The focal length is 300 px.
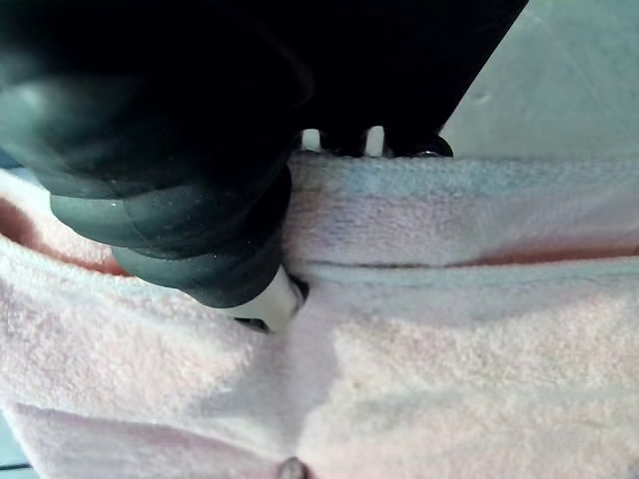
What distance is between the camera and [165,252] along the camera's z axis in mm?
62

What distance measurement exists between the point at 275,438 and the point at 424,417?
0.239 feet

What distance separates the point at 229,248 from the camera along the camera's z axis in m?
0.062

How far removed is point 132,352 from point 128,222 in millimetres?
90

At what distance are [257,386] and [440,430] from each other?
0.087m

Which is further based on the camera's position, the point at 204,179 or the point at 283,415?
the point at 283,415

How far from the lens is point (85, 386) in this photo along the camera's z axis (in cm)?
12.4

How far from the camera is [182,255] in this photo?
62 millimetres

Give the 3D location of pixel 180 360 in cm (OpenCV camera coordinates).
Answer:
(-5.5, 4.5, 12.7)

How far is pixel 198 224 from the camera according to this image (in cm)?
5.9

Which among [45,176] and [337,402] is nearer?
[45,176]

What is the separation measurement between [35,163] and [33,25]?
0.065 feet

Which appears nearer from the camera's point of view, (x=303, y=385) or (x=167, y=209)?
(x=167, y=209)

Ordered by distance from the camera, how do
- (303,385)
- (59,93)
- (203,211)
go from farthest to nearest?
(303,385) > (203,211) > (59,93)

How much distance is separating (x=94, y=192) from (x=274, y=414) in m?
0.132

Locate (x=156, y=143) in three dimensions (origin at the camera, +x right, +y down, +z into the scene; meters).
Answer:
(-0.024, -0.017, 0.047)

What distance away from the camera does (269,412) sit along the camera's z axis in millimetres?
146

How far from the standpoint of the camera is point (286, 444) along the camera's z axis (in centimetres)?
15.2

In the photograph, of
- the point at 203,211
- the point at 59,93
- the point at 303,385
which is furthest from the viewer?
the point at 303,385

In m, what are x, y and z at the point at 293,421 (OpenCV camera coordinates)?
(-0.009, 0.083, 0.149)

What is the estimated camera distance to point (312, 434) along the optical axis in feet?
0.495

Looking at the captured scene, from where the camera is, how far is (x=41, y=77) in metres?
0.036

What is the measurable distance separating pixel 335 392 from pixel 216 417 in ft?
0.184
